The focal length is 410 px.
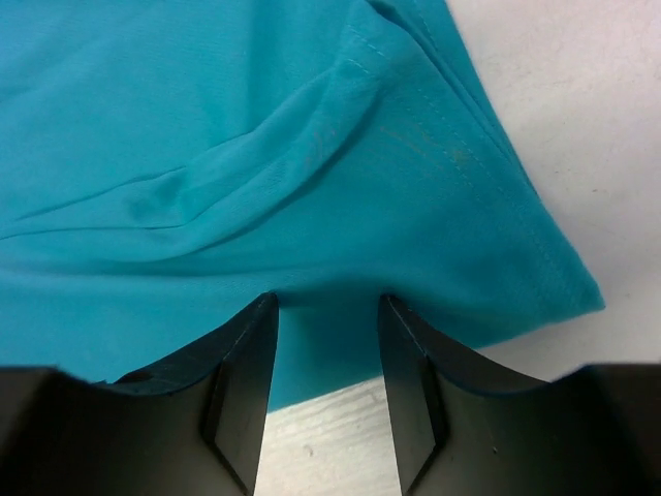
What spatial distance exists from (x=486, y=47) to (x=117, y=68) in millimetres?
151

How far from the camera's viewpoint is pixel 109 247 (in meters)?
0.173

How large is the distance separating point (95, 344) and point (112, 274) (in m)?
0.036

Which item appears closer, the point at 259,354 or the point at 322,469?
the point at 259,354

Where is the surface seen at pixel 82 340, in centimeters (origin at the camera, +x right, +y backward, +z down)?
(-11.4, -18.7, 4.3)

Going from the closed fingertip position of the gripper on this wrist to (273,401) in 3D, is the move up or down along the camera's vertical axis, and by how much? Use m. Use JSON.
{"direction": "down", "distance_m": 0.046}

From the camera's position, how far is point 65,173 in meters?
0.184

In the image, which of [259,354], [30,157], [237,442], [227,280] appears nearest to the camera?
[237,442]

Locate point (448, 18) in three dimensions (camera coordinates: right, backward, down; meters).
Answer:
(0.042, -0.142, -0.081)

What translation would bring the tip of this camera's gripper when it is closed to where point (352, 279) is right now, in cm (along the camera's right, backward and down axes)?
(1.2, 0.0, -0.7)

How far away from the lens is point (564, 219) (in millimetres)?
142

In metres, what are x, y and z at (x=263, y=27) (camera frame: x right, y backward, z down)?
(-0.025, -0.157, -0.085)

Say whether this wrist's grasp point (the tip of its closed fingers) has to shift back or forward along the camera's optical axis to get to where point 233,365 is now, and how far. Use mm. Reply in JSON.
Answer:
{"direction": "back", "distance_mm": 63}

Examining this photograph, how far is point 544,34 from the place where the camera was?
0.451ft

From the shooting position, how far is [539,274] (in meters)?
0.138

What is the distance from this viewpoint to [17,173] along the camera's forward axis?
191 mm

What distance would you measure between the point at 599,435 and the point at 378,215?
0.389ft

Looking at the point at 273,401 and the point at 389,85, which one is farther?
the point at 273,401

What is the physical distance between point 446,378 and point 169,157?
0.144 m

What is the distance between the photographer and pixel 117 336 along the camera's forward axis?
181 mm

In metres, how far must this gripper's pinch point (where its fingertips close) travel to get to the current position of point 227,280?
0.040

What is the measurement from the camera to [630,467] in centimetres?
2.8

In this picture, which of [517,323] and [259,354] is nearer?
[259,354]

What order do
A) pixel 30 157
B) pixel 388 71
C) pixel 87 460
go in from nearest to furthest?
pixel 87 460 < pixel 388 71 < pixel 30 157

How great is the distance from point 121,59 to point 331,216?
4.57 inches

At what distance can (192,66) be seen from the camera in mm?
166

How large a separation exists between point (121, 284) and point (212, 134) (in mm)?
76
